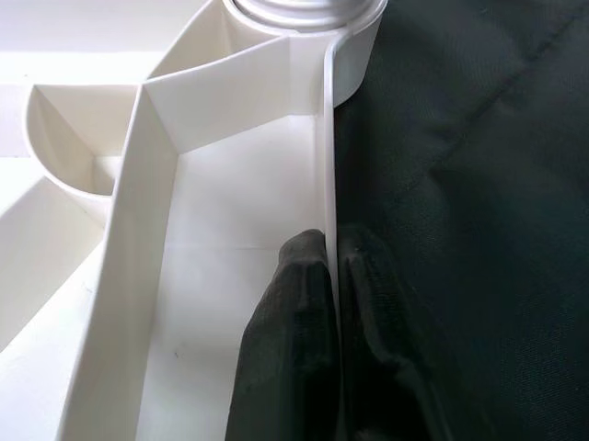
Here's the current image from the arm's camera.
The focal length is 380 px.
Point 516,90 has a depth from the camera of seventeen centimetres.
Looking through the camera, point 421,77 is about seventeen centimetres away.
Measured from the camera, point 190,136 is fifteen centimetres away.
